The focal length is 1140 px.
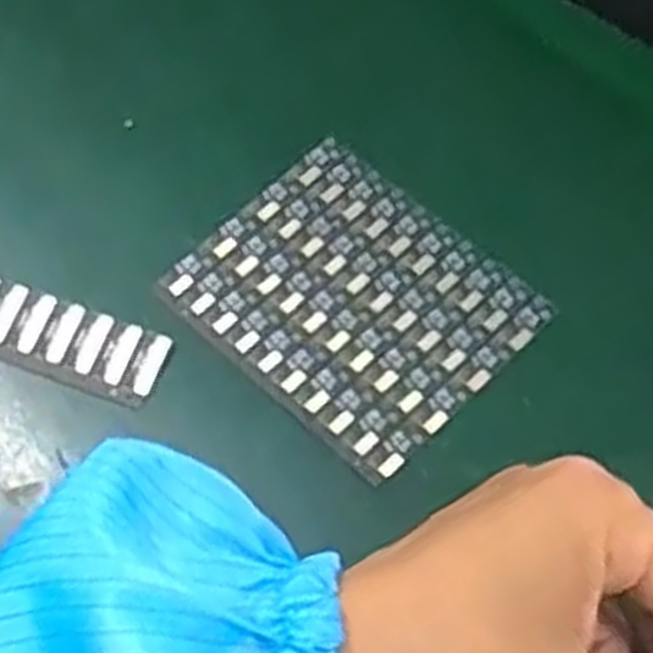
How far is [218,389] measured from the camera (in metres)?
0.350

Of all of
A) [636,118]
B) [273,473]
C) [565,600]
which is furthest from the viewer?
[636,118]

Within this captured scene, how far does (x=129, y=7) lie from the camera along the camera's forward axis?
419mm

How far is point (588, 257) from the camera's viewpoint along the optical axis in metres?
0.377

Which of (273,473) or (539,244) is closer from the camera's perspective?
(273,473)

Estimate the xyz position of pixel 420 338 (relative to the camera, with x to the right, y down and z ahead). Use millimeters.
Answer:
(29, 4, 358)

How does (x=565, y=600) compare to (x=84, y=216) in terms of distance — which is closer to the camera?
(x=565, y=600)

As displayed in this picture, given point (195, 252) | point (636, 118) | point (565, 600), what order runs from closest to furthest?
point (565, 600) < point (195, 252) < point (636, 118)

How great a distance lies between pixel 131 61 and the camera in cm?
40.6

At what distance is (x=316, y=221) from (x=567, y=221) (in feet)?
0.271

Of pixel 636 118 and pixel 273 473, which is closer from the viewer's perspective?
pixel 273 473

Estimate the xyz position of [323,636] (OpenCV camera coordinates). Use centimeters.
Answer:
(0.0, 6.5, 23.5)

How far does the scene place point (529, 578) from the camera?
246 mm

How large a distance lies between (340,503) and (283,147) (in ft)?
0.427

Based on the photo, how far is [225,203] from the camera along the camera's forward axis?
38.1 cm

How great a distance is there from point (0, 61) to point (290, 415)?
6.75 inches

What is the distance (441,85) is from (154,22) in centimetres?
10.4

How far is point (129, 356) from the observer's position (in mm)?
351

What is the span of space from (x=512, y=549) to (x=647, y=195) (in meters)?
0.184

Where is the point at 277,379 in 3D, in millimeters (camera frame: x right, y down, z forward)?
(-15, 17, 352)

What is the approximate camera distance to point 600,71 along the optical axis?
42.3 centimetres

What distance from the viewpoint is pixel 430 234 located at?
37.8 cm

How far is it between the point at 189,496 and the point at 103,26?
8.51 inches
